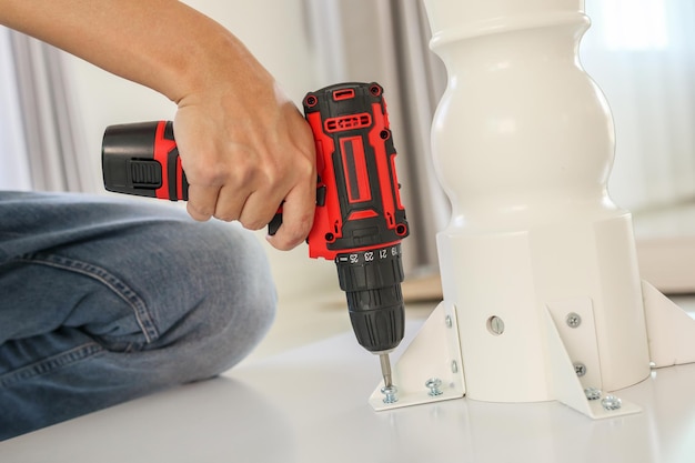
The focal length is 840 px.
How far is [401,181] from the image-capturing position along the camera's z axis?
2.95 m

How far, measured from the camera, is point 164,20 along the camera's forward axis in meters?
0.87

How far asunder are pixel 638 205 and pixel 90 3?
2.49 metres

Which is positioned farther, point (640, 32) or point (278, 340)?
point (640, 32)

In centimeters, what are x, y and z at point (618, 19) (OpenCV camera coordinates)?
(96, -75, 296)

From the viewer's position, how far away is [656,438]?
74 centimetres

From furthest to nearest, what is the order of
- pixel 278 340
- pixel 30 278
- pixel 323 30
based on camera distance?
pixel 323 30
pixel 278 340
pixel 30 278

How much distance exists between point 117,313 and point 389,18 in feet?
6.48

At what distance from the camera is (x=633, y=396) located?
863 millimetres

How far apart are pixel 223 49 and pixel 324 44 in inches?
102

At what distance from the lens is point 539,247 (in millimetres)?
854

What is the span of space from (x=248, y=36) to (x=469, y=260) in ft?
8.50

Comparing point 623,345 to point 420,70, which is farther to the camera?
point 420,70

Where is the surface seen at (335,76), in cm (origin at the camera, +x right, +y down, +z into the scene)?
(-5, -63, 339)

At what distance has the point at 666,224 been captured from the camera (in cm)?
244

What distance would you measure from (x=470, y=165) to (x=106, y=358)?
673mm

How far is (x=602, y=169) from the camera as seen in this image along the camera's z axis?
2.95 ft

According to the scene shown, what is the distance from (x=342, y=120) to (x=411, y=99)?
2.08m

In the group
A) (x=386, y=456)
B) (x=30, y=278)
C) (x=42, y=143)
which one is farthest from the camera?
(x=42, y=143)

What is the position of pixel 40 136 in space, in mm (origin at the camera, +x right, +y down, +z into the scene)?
(-1020, -317, 2791)

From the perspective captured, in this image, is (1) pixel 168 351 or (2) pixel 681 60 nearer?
(1) pixel 168 351

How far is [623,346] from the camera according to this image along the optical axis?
2.90ft

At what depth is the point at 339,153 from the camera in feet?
2.96
